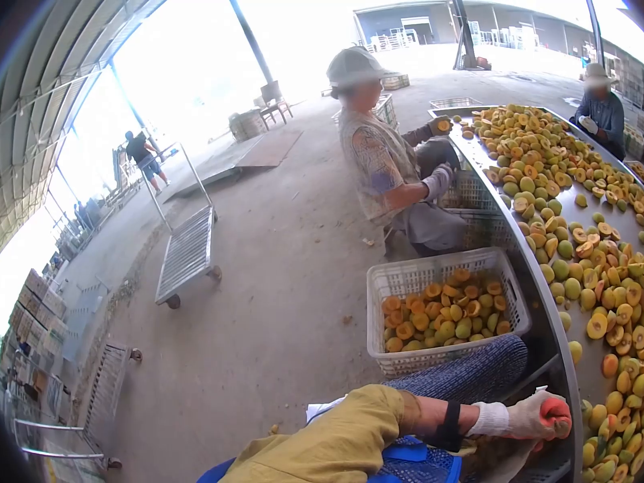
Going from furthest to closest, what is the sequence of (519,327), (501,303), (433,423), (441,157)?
1. (441,157)
2. (501,303)
3. (519,327)
4. (433,423)

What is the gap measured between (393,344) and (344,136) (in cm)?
78.8

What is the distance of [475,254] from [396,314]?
1.282 ft

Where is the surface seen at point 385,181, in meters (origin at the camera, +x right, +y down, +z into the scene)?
(0.210, -0.202, 0.794)

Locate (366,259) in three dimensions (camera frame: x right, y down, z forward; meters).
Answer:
(0.235, 0.098, 1.300)

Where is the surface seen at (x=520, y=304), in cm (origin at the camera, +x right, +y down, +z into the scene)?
(60.9, 19.1, 56.2)

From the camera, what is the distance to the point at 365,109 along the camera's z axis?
2.506ft

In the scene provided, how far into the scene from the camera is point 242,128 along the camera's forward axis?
3.924 meters

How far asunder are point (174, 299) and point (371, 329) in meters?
1.478

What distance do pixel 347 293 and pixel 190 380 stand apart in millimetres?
1003

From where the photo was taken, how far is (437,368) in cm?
43.6

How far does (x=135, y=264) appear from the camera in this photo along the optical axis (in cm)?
237.7

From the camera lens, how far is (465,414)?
249 millimetres

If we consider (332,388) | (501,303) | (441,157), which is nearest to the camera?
(501,303)

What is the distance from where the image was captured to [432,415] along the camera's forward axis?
0.881 ft

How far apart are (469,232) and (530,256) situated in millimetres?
531

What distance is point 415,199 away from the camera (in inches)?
32.75

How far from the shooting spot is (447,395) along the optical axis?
1.202 feet

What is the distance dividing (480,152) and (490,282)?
0.638 metres

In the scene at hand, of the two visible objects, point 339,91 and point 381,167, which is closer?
point 339,91

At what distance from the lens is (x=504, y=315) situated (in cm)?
70.5

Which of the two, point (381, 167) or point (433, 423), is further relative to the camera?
point (381, 167)

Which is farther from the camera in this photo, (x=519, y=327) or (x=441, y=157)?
(x=441, y=157)
